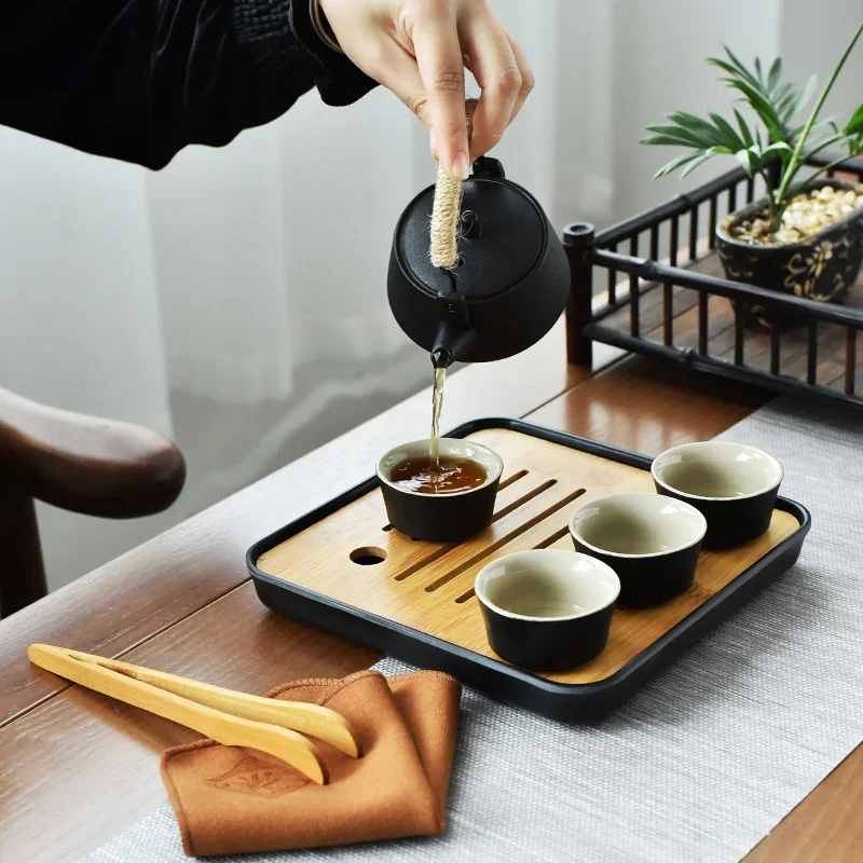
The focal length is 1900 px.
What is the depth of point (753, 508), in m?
0.974
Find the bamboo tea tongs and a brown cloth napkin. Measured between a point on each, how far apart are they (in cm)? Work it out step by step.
Bamboo tea tongs: pixel (208, 709), depth ≈ 89.3 cm
Brown cloth napkin: pixel (354, 788), depth ≈ 84.4 cm
Difference across the image ≈ 7.6 cm
Depth difference = 89.3 - 84.4 = 4.9 cm
Distance = sqrt(difference across the image^2 + depth difference^2) = sqrt(7.6^2 + 4.9^2) = 9.0 cm
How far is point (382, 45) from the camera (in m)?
0.995
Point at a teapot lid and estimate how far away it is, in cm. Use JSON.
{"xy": [481, 237], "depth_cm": 96.9}
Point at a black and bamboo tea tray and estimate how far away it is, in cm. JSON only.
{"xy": [440, 578], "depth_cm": 98.5}
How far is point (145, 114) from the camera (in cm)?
117.8
